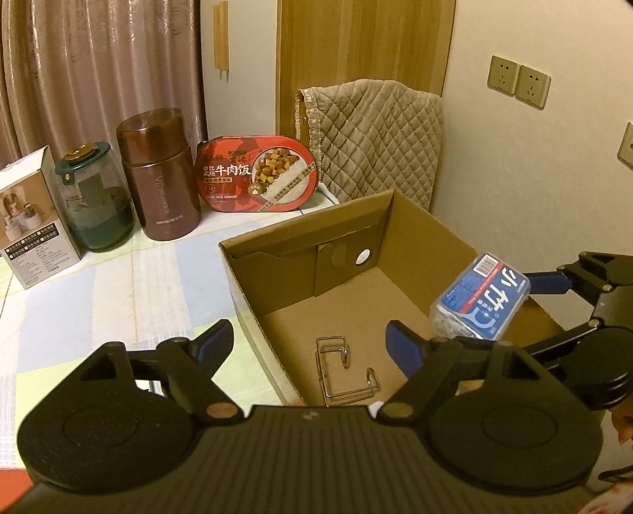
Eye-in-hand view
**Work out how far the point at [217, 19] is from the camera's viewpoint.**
63.2 centimetres.

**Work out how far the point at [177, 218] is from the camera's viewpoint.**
43.0 centimetres.

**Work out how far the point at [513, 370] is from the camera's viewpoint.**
7.6 centimetres.

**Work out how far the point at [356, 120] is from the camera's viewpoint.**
57.1 centimetres.

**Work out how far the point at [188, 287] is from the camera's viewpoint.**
38.0 centimetres.

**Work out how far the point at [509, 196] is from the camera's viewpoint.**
65.8 centimetres.

